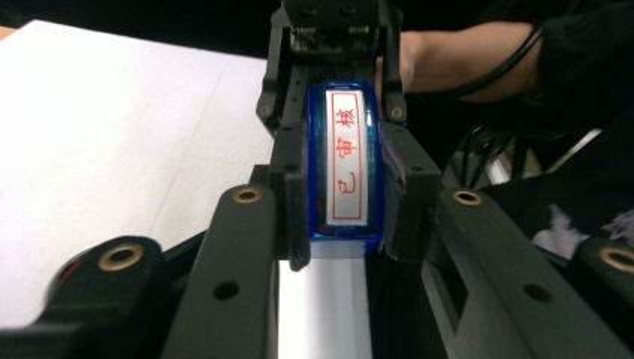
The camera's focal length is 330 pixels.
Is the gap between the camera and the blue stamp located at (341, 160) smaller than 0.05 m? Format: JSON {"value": false}
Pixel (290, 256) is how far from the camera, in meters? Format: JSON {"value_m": 0.093}
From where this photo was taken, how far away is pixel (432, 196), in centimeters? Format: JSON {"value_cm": 8.6}
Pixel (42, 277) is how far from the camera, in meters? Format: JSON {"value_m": 0.251}
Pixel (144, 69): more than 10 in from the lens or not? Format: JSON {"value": true}
